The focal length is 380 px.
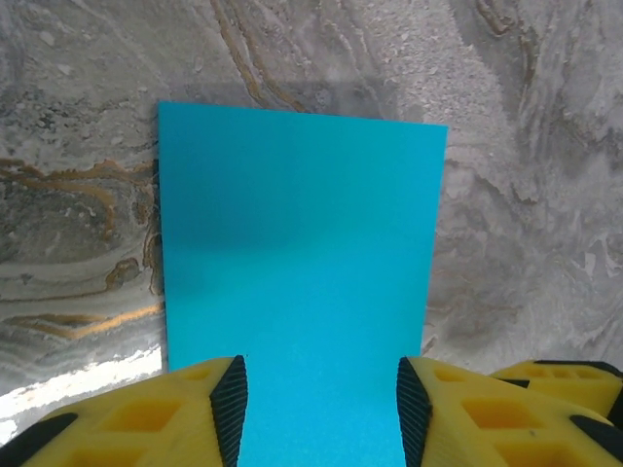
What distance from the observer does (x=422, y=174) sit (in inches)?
5.40

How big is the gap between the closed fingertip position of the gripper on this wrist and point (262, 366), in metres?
0.043

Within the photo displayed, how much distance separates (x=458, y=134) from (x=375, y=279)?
3.75 inches

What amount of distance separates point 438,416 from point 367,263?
0.245ft

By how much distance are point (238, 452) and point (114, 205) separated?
2.78 inches

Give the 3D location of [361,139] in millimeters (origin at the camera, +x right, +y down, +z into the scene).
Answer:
(15, -31, 126)

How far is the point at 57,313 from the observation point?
100 mm

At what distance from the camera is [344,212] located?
129 millimetres

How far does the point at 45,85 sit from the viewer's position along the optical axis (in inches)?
3.50

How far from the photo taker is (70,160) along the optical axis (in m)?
0.095

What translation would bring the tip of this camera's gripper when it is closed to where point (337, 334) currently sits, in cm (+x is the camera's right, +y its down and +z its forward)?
(0.6, 0.1, 4.5)

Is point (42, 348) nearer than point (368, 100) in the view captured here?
Yes

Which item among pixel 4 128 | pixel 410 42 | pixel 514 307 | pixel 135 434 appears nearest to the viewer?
pixel 135 434

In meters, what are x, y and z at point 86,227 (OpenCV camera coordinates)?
(-0.061, -0.002, 0.100)

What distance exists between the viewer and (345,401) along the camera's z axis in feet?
0.481

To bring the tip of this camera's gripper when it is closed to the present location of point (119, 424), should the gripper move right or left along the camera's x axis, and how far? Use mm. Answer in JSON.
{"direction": "left", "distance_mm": 35}

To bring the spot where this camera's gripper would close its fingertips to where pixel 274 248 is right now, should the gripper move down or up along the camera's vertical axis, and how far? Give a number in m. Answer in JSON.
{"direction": "up", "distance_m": 0.030}

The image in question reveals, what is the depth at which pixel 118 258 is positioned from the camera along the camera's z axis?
0.348 feet

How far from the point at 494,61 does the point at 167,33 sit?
0.539 feet

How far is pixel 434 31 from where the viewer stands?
0.537 ft

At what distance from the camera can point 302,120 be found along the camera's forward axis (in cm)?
11.8

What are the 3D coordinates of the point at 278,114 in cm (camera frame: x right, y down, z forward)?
(-1.1, -3.6, 11.5)

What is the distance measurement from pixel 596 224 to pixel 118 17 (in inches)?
15.13

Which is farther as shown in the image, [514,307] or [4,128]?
[514,307]

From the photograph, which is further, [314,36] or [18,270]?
[314,36]

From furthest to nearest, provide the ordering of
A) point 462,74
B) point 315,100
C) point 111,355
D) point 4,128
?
point 462,74 → point 315,100 → point 111,355 → point 4,128

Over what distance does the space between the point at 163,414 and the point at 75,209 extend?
5.9cm
